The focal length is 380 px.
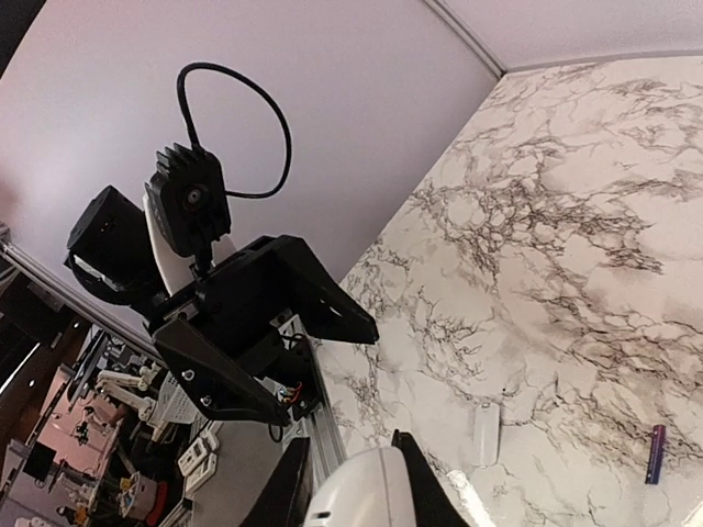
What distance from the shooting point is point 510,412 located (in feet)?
1.014

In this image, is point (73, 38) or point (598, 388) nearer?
point (598, 388)

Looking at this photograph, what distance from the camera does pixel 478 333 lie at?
1.326 ft

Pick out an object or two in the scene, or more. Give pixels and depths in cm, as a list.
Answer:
- small white battery cover [484, 434]: 31.2 cm

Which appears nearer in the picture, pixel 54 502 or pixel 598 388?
pixel 598 388

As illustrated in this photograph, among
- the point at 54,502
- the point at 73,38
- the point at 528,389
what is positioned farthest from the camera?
the point at 54,502

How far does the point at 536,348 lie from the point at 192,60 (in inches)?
29.82

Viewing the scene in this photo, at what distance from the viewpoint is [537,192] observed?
1.462 ft

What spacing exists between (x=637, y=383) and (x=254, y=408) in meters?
0.278

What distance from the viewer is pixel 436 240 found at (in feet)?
1.915

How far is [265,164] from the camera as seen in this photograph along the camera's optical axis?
739mm

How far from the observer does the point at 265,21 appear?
2.147ft

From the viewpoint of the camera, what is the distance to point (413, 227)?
66.9 cm

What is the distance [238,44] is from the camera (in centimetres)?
65.7

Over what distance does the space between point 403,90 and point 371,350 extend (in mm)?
550

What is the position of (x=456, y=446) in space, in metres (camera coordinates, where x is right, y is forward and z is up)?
(0.112, 0.333, -0.184)

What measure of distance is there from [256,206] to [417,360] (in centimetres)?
47.2

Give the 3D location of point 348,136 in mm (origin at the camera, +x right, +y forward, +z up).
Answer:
(12, 761, 258)
